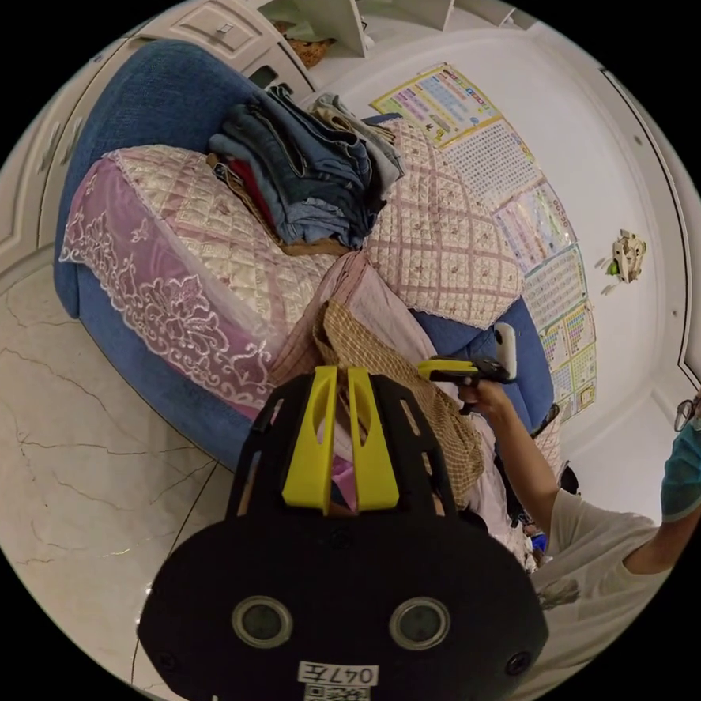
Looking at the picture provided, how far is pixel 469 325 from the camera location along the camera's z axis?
4.328ft

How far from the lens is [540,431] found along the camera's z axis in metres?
1.819

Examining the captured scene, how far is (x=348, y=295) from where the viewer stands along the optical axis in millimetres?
720

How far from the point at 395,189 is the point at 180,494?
178.7 centimetres

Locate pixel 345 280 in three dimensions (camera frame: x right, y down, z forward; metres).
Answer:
(-0.016, -0.247, 0.775)

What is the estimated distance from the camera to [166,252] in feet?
1.024

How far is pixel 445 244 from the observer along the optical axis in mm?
1126

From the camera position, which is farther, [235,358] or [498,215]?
[498,215]

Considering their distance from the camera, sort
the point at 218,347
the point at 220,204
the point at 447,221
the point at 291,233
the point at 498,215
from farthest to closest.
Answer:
the point at 498,215 → the point at 447,221 → the point at 291,233 → the point at 220,204 → the point at 218,347

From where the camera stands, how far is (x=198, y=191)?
40.5cm

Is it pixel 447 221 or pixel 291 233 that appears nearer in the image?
pixel 291 233

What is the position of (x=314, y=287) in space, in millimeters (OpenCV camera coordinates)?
(-98, -173, 594)

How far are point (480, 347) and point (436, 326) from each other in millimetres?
407

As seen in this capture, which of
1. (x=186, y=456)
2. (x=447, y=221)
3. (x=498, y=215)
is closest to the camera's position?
(x=186, y=456)

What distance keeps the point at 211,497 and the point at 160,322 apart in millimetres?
836

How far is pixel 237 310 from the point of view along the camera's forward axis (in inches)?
14.66

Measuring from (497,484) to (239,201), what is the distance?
79.95 inches

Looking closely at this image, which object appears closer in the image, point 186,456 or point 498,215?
point 186,456

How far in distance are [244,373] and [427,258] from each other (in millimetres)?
1120

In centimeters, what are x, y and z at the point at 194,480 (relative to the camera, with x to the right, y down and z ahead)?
(-69.0, 55.5, 72.5)

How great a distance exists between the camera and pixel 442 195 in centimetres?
107.0

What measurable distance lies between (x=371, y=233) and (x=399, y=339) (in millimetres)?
603

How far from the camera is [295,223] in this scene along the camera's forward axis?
567 mm
